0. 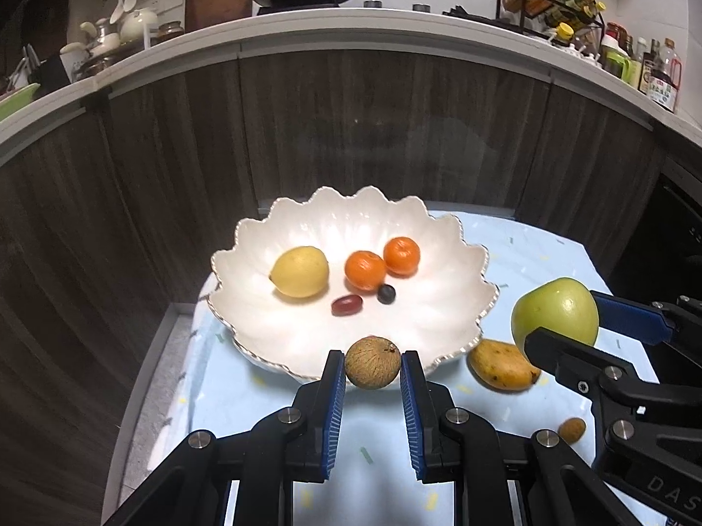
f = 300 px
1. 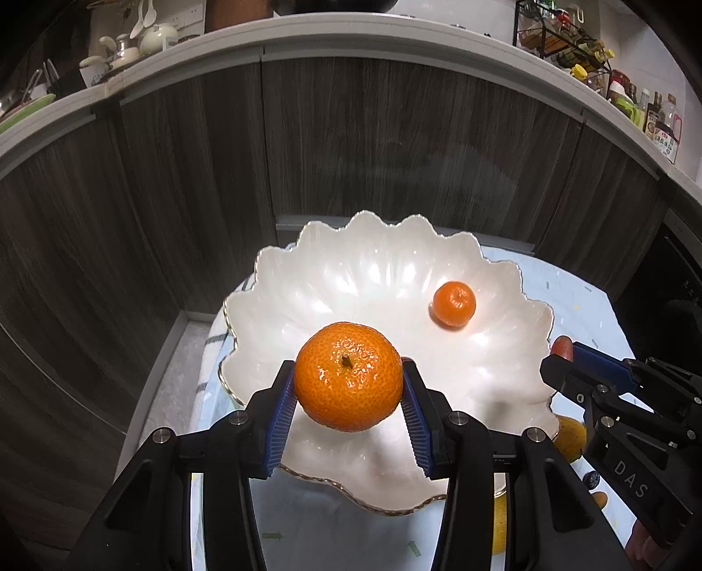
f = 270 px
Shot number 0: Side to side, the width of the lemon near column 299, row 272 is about 6.2 cm.
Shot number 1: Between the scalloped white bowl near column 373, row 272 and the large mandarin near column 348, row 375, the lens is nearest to the large mandarin.
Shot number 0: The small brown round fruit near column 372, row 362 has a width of 2.2 cm.
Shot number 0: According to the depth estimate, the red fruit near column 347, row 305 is 30.3 cm from the camera.
